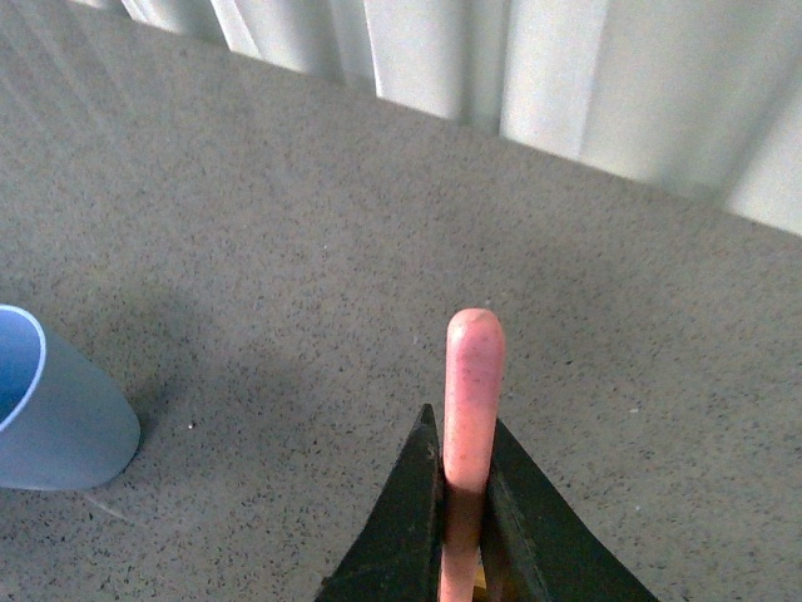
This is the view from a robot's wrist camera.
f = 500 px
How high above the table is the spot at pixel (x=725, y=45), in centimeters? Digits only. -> 10.5
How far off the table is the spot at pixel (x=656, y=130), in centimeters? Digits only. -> 3.9
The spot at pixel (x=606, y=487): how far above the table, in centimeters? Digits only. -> 0.0
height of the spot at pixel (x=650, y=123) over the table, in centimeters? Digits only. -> 4.5
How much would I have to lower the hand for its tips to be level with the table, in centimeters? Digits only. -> 19.9
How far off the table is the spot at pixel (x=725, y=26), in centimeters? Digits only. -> 11.7
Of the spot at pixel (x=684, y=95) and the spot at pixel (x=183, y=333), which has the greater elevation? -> spot at pixel (x=684, y=95)
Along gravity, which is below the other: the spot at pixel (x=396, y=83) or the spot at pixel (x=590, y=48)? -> spot at pixel (x=396, y=83)
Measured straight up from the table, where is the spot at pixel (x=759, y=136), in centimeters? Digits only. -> 5.0
